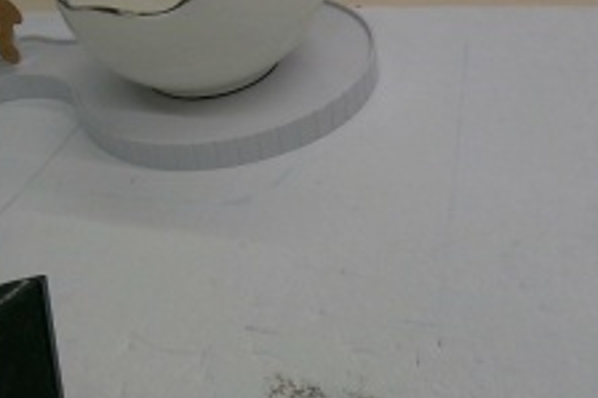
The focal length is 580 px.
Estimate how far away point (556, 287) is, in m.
0.20
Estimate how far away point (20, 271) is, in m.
0.24
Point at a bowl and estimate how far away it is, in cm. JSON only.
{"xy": [188, 20], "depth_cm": 23.9}
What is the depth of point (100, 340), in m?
0.21
